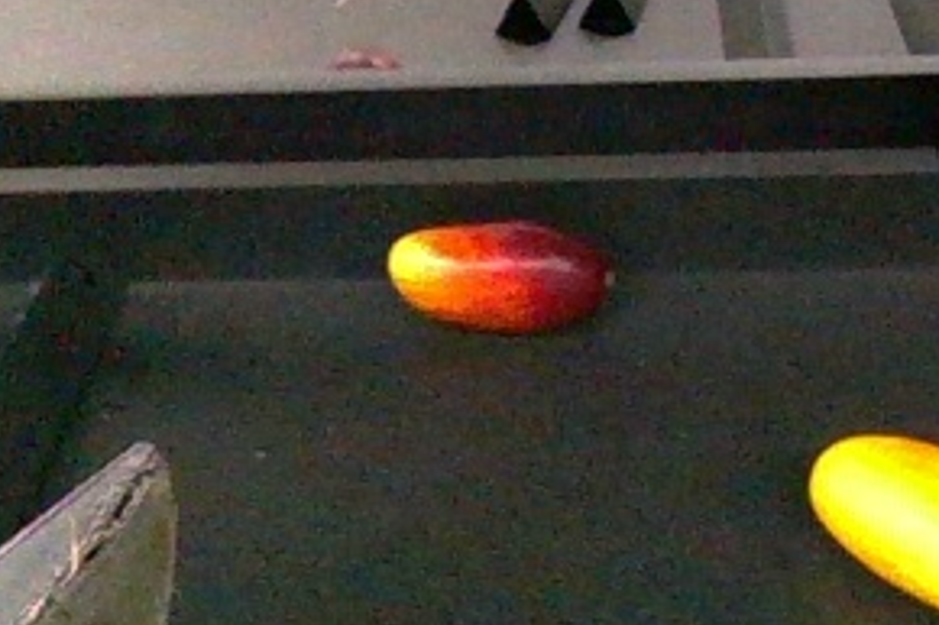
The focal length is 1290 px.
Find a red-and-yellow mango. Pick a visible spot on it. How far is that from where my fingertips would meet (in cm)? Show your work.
Where the fingertips would meet: at (698, 503), depth ≈ 10.0 cm
Red-and-yellow mango: at (493, 276), depth ≈ 74.4 cm
Ahead = object depth - fingertip depth = 74.4 - 10.0 = 64.4 cm
Right of the fingertips ≈ -6.7 cm
Down from the fingertips ≈ 1.4 cm
Distance = √(ahead² + right² + down²) = √(64.4² + (-6.7)² + 1.4²) = 64.8 cm
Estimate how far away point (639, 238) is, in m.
0.791
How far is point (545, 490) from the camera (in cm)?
64.9
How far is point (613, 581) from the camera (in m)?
0.601
